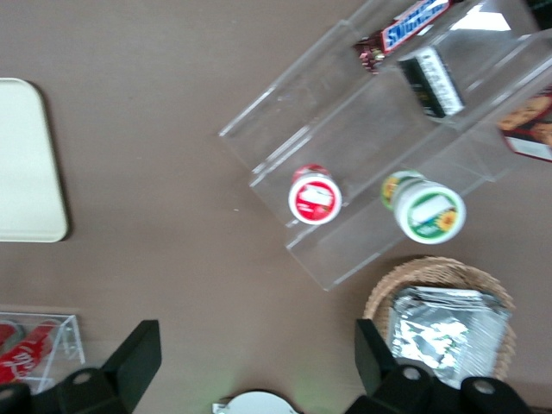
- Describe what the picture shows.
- A clear tiered rack holding snacks and small round containers sits on a brownish-grey surface, with a woven basket holding a silver packet, a pale tray and a clear bin of red drinks around it.
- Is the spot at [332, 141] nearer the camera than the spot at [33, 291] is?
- Yes
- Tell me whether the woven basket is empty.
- No, it holds a shiny silver packet.
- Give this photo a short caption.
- Snacks on a clear tiered rack
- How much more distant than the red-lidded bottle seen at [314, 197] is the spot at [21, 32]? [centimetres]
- Roughly 12.0 cm
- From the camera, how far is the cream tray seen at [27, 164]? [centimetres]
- Roughly 53.9 cm
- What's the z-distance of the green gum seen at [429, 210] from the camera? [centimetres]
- Roughly 29.5 cm
